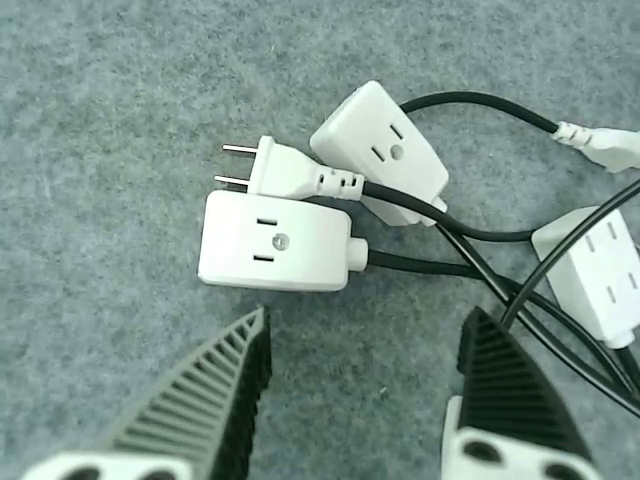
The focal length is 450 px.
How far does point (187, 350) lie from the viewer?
0.152m

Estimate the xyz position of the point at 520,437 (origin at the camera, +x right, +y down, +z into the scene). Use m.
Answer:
(0.036, 0.035, 0.080)

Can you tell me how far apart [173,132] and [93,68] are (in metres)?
0.038

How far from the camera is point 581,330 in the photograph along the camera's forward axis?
183 mm

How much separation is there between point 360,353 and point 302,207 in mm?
58

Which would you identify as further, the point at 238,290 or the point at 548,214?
the point at 548,214

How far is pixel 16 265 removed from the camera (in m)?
0.146

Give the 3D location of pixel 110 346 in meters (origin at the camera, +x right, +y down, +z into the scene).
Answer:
(-0.067, 0.034, 0.147)

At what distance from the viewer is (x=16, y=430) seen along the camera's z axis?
0.443 feet

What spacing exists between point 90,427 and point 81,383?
1.4 centimetres

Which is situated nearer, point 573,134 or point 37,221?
point 37,221

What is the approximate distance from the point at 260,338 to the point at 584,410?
147 mm

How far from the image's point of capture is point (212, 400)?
0.089 meters

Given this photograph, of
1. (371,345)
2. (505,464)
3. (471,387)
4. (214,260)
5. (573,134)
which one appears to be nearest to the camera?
(505,464)

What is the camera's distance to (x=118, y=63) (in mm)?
171

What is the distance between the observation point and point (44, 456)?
135 mm

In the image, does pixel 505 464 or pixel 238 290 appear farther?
pixel 238 290

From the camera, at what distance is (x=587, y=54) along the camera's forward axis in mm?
234

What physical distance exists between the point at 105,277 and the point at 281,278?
0.195ft

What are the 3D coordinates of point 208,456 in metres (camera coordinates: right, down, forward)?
(-0.018, 0.036, 0.076)

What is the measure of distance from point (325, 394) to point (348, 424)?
0.043ft

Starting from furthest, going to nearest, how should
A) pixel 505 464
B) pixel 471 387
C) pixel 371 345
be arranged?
pixel 371 345 > pixel 471 387 > pixel 505 464

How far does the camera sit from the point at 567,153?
8.41 inches
